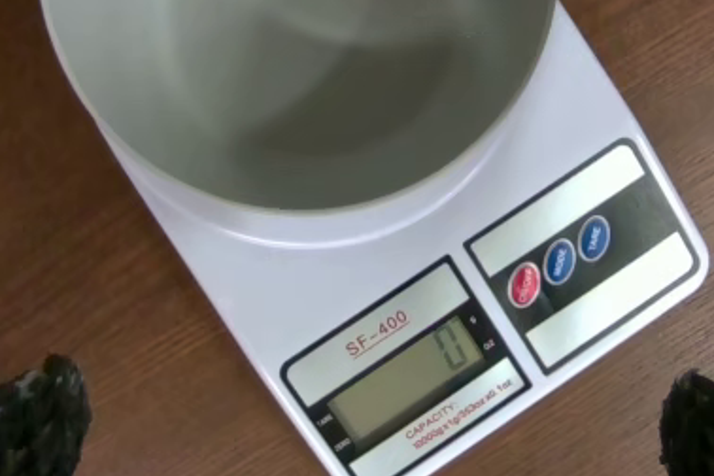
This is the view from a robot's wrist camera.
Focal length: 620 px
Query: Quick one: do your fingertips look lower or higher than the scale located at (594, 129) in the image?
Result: lower
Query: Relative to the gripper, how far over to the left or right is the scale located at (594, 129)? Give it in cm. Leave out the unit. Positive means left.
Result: -7.1
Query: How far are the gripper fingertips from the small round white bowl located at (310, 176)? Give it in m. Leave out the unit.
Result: 0.078
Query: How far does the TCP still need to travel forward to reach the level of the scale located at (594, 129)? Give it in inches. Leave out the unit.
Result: 4.9
